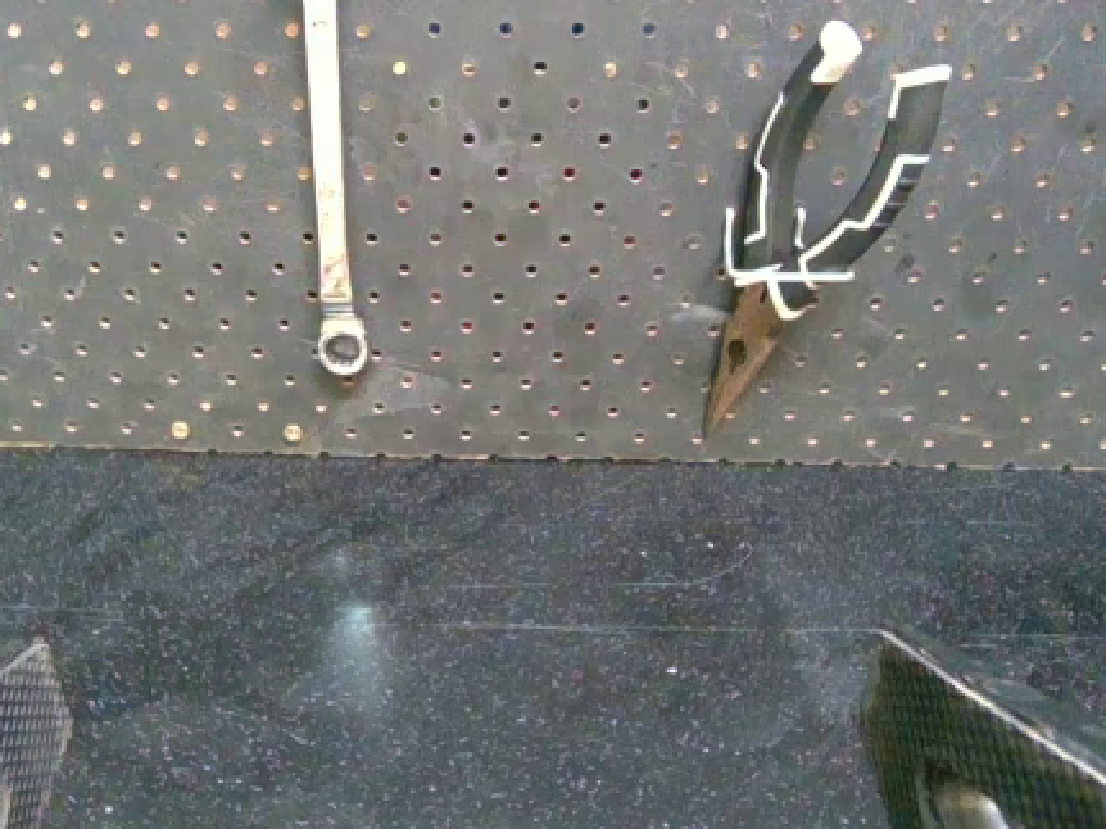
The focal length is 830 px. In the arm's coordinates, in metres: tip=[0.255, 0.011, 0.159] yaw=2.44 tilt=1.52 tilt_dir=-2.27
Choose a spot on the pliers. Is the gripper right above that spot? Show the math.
Pliers: pixel (771, 196)
Spot straight below the gripper: below the picture
Gap right in the picture ≈ 0.111 m
Gap up in the picture ≈ 0.255 m
Picture right, in the arm's axes = (cos(yaw), sin(yaw)) = (cos(2.44), sin(2.44)) = (-0.764, 0.645)
Picture up, in the arm's axes = (-sin(yaw), cos(yaw)) = (-0.645, -0.764)
Move = gap right × picture right + gap up × picture up = 0.111 × (-0.764, 0.645) + 0.255 × (-0.645, -0.764) = (-0.249, -0.123) m
Goal = tip + move = (0.255, 0.011) + (-0.249, -0.123) = (0.006, -0.112) m
Distance to move = √((-0.249)² + (-0.123)²) = 0.278 m
Lined up (within 0.02 m)? 0.278 ≥ 0.02, so no
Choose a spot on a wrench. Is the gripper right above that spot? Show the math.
Wrench: pixel (324, 150)
Spot straight below the gripper: below the picture
Gap right in the picture ≈ -0.060 m
Gap up in the picture ≈ 0.246 m
Picture right, in the arm's axes = (cos(yaw), sin(yaw)) = (cos(2.44), sin(2.44)) = (-0.764, 0.645)
Picture up, in the arm's axes = (-sin(yaw), cos(yaw)) = (-0.645, -0.764)
Move = gap right × picture right + gap up × picture up = -0.060 × (-0.764, 0.645) + 0.246 × (-0.645, -0.764) = (-0.113, -0.227) m
Goal = tip + move = (0.255, 0.011) + (-0.113, -0.227) = (0.142, -0.216) m
Distance to move = √((-0.113)² + (-0.227)²) = 0.254 m
Lined up (within 0.02 m)? 0.254 ≥ 0.02, so no
